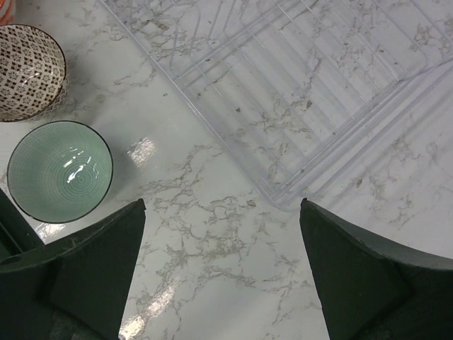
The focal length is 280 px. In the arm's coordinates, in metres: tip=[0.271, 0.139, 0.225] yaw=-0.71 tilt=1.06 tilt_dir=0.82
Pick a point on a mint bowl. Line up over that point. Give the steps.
Mint bowl: at (60, 171)
Going straight down, the gripper lands at: (212, 218)
Error right in the picture ~ -0.183 m
Error up in the picture ~ 0.056 m
Picture right, in the arm's axes = (cos(yaw), sin(yaw)) = (cos(-0.71), sin(-0.71)) = (0.758, -0.652)
Picture up, in the arm's axes = (-sin(yaw), cos(yaw)) = (0.652, 0.758)
Move = error right * picture right + error up * picture up = -0.183 * (0.758, -0.652) + 0.056 * (0.652, 0.758) = (-0.102, 0.162) m
New position = tip + move = (0.271, 0.139) + (-0.102, 0.162) = (0.169, 0.301) m
Length of the move = sqrt((-0.102)**2 + 0.162**2) = 0.191 m
Lined up before moving (within 0.02 m)? 0.191 >= 0.02, so no
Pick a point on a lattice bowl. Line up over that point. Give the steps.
Lattice bowl: at (27, 71)
Going straight down, the gripper lands at: (212, 218)
Error right in the picture ~ -0.240 m
Error up in the picture ~ 0.187 m
Picture right, in the arm's axes = (cos(yaw), sin(yaw)) = (cos(-0.71), sin(-0.71)) = (0.758, -0.652)
Picture up, in the arm's axes = (-sin(yaw), cos(yaw)) = (0.652, 0.758)
Move = error right * picture right + error up * picture up = -0.240 * (0.758, -0.652) + 0.187 * (0.652, 0.758) = (-0.060, 0.298) m
New position = tip + move = (0.271, 0.139) + (-0.060, 0.298) = (0.211, 0.437) m
Length of the move = sqrt((-0.060)**2 + 0.298**2) = 0.304 m
Lined up before moving (within 0.02 m)? 0.304 >= 0.02, so no
